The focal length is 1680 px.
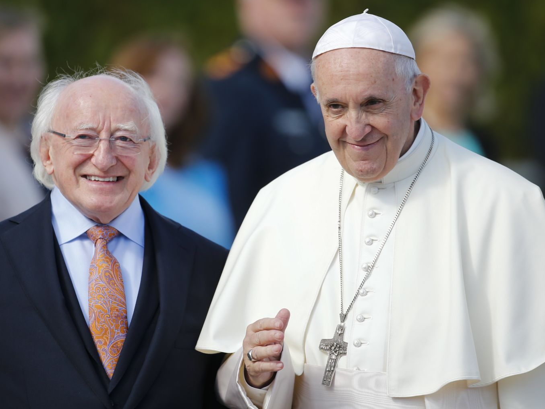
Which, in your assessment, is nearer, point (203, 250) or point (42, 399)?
point (42, 399)

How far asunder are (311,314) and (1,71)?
696 cm

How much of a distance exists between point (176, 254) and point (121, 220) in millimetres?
263

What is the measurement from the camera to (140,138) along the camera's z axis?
6.51 meters

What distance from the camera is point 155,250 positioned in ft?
21.7

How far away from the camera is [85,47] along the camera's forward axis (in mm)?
16644

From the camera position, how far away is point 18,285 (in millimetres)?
6078

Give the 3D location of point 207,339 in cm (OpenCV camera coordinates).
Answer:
(-24, 50, 628)

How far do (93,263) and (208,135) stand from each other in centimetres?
710

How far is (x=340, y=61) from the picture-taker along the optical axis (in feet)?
19.4

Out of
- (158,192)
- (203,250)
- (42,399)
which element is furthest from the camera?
(158,192)

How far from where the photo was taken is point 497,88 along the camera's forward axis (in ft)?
56.2

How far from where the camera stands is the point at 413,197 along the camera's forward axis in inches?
251

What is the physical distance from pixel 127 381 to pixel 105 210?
69 centimetres

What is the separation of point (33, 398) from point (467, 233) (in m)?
1.64

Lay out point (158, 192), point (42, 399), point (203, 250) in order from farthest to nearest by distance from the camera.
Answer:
point (158, 192) → point (203, 250) → point (42, 399)

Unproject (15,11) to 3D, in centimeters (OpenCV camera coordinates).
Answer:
(-211, -159, 1385)

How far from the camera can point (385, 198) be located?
6465 mm

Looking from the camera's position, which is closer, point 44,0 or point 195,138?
point 195,138

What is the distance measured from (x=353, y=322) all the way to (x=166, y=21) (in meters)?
10.9

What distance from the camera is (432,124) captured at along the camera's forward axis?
14481mm

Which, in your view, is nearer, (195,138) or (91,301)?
(91,301)

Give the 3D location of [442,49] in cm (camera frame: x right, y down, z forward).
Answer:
(147, -134, 1457)
